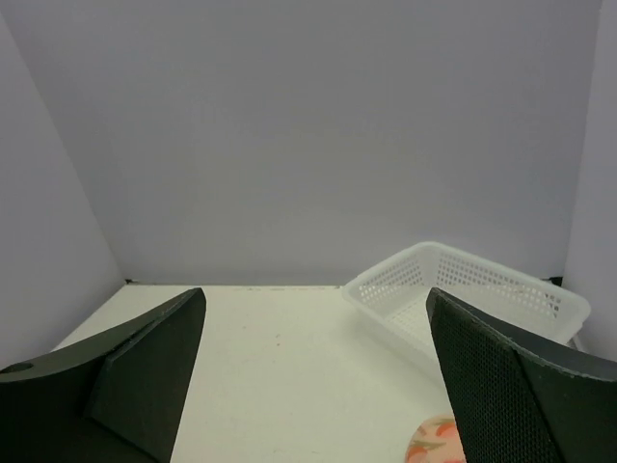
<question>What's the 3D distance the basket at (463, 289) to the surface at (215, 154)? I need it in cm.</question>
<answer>64.1 cm.</answer>
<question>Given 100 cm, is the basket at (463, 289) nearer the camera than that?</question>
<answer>Yep.</answer>
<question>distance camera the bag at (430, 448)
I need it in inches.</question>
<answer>19.1 in.</answer>
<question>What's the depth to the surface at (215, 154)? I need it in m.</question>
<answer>0.895 m.</answer>
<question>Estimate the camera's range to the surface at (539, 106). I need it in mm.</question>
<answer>685 mm.</answer>
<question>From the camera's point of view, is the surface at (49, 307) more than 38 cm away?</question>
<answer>Yep.</answer>
